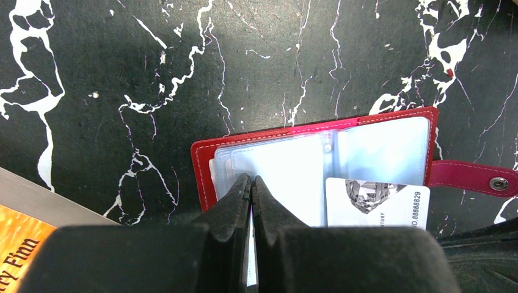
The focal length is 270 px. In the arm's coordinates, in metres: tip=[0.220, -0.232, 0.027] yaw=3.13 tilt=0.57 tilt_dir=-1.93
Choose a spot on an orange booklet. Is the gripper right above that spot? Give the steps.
Orange booklet: pixel (24, 231)
Spot straight below the gripper: (245, 171)
Error right in the picture ≈ -0.111 m
Error up in the picture ≈ -0.011 m
Picture right, in the arm's axes = (cos(yaw), sin(yaw)) = (cos(3.13), sin(3.13)) = (-1.000, 0.012)
Picture up, in the arm's axes = (-sin(yaw), cos(yaw)) = (-0.012, -1.000)
Move = error right × picture right + error up × picture up = -0.111 × (-1.000, 0.012) + (-0.011) × (-0.012, -1.000) = (0.111, 0.010) m
Target = tip + move = (0.220, -0.232) + (0.111, 0.010) = (0.331, -0.222) m
Distance to move = √(0.111² + 0.010²) = 0.111 m
Lined up (within 0.02 m)? 0.111 ≥ 0.02, so no
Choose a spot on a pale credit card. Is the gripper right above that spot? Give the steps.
Pale credit card: pixel (364, 202)
Spot straight below the gripper: (245, 171)
Error right in the picture ≈ 0.063 m
Error up in the picture ≈ -0.012 m
Picture right, in the arm's axes = (cos(yaw), sin(yaw)) = (cos(3.13), sin(3.13)) = (-1.000, 0.012)
Picture up, in the arm's axes = (-sin(yaw), cos(yaw)) = (-0.012, -1.000)
Move = error right × picture right + error up × picture up = 0.063 × (-1.000, 0.012) + (-0.012) × (-0.012, -1.000) = (-0.063, 0.013) m
Target = tip + move = (0.220, -0.232) + (-0.063, 0.013) = (0.157, -0.219) m
Distance to move = √((-0.063)² + 0.013²) = 0.064 m
Lined up (within 0.02 m)? 0.064 ≥ 0.02, so no
